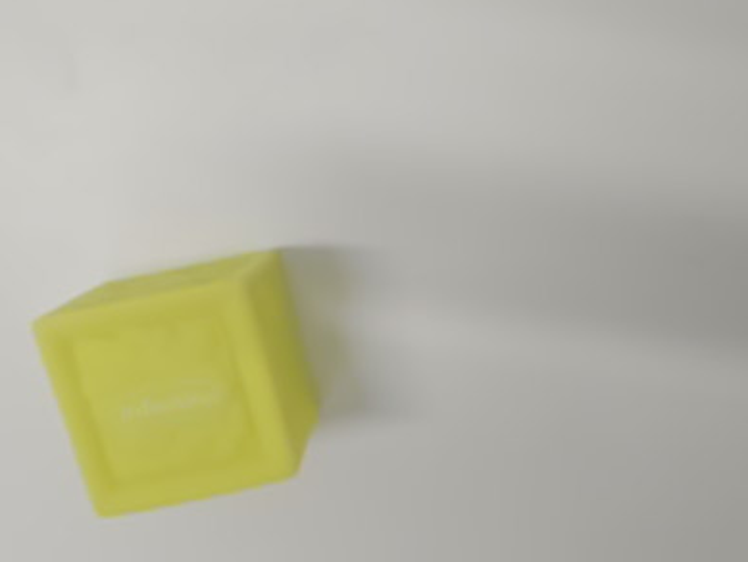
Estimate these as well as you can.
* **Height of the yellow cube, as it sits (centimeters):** 5.0
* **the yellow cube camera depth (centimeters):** 24.7
